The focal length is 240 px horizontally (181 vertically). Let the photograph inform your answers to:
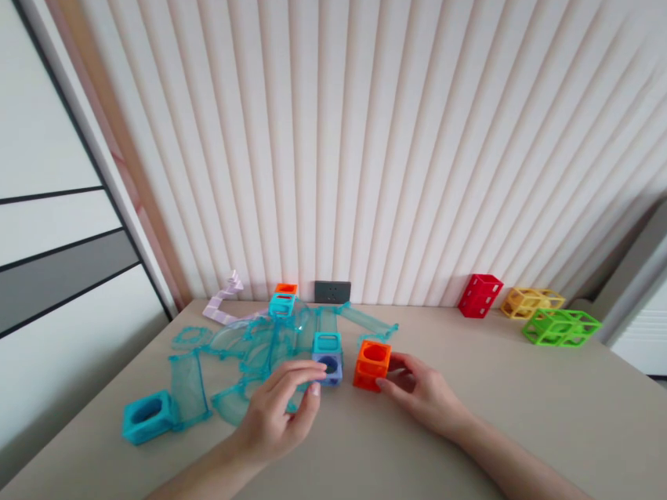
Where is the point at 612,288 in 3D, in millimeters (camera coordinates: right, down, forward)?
(615, 111, 527)

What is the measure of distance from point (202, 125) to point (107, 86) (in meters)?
0.14

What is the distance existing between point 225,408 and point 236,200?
450 mm

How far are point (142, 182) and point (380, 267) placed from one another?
1.736ft

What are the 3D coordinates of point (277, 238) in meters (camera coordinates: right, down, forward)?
(-0.122, -0.033, 0.528)

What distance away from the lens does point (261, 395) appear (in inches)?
10.83

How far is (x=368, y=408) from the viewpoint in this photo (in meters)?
0.38

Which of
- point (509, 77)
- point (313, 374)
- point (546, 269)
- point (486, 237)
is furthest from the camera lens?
point (546, 269)

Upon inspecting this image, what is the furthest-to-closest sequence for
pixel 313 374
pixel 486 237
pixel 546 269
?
pixel 546 269
pixel 486 237
pixel 313 374

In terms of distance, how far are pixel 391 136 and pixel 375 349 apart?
0.46 m

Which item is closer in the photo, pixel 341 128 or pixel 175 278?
pixel 341 128

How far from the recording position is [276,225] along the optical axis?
1.670 ft

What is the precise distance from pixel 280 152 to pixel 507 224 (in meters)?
0.48

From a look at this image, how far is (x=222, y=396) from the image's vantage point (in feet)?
1.25

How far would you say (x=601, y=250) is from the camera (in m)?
0.52

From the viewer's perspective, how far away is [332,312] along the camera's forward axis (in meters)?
0.59

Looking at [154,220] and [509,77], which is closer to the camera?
[509,77]

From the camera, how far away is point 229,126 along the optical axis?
390 mm

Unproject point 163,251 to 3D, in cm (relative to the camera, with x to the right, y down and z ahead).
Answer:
(-38.9, 0.3, 56.5)

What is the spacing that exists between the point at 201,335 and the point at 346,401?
0.31 m

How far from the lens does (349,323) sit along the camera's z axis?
0.56 metres

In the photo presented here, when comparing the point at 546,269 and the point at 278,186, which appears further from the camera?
the point at 546,269

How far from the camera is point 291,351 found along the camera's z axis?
450mm
